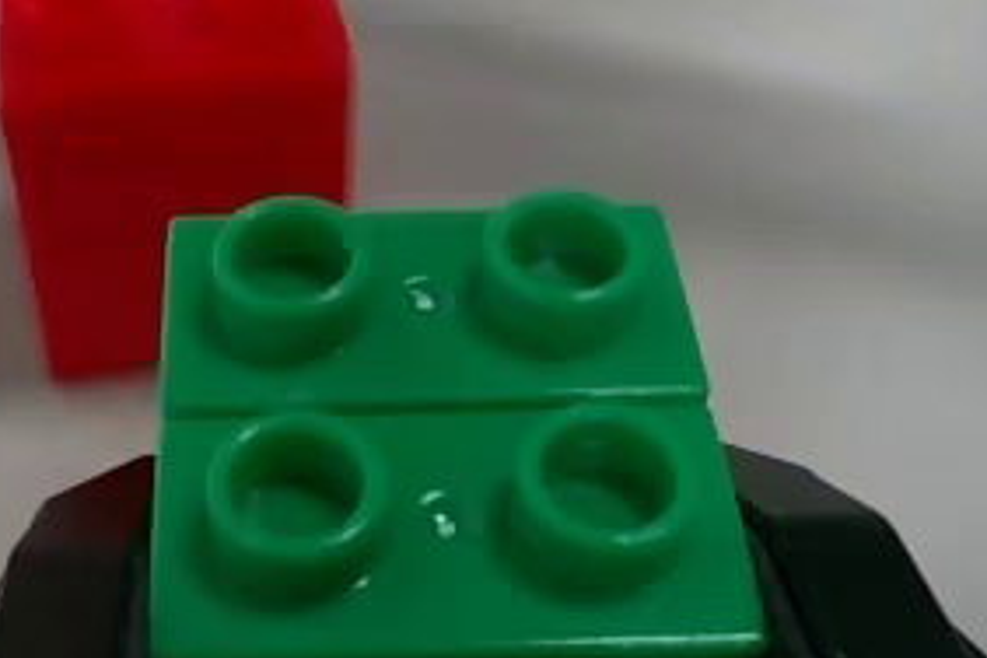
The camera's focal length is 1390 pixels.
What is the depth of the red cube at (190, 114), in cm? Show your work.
Physical size ≈ 2.9 cm
Opposite edges: (1, 130), (346, 102)
Size in pixels = sqrt((346 - 1)^2 + (130 - 102)^2) = 346 px
Depth = focal length * physical size / size in pixels = 1390 * 2.9 / 346 = 11.7 cm
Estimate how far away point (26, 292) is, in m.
0.144
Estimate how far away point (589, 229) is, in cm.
8.7
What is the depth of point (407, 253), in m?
0.089
